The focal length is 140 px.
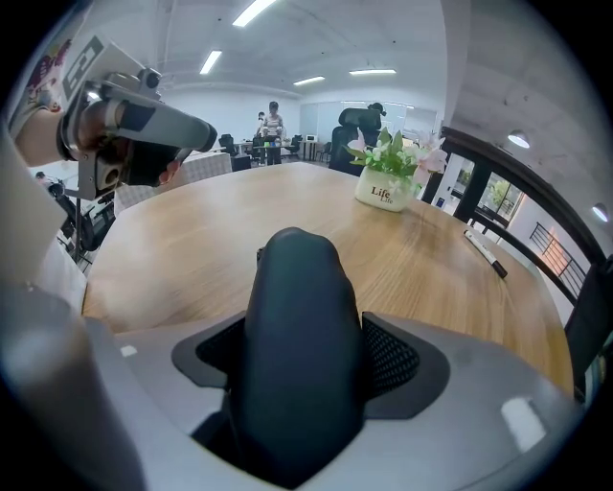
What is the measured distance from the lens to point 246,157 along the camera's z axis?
3020mm

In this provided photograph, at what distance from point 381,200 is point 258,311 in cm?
31.1

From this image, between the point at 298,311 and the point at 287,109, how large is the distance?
641.8 cm

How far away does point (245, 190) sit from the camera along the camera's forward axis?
1.124 ft

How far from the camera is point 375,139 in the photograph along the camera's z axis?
3.010 feet

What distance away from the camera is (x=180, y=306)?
108 mm

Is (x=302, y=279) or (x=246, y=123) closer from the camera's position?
(x=302, y=279)

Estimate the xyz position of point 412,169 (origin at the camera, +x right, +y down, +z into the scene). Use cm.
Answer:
(19.3, -13.2, 20.9)

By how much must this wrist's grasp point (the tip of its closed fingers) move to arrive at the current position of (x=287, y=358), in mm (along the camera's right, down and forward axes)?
(-2, 5, -46)

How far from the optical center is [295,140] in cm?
485.2

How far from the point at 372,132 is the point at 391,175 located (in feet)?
3.399

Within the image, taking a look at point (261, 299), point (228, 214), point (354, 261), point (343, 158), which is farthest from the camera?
point (343, 158)

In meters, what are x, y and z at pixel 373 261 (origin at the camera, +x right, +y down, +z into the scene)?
(0.087, 0.024, 0.174)

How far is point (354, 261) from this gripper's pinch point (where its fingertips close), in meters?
0.100

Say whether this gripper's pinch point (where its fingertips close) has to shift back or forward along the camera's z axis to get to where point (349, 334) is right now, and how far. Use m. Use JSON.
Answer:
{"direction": "back", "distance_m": 0.031}

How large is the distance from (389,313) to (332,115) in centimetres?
575.5

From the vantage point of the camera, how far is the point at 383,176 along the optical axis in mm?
258

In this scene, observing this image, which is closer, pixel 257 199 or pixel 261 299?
pixel 261 299

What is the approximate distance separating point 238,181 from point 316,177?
0.250 meters

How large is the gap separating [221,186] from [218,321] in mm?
401

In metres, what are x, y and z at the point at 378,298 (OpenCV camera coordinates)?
(0.075, 0.057, 0.133)

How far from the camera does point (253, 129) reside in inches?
168.08

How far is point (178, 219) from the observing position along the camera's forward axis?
0.227 meters

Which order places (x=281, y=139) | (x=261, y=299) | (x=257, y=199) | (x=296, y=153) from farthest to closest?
(x=296, y=153)
(x=281, y=139)
(x=257, y=199)
(x=261, y=299)

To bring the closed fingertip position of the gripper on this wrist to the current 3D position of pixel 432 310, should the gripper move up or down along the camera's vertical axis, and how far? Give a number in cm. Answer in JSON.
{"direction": "down", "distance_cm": 2.1}

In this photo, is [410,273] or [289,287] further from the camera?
[410,273]

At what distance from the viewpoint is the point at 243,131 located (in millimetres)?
4094
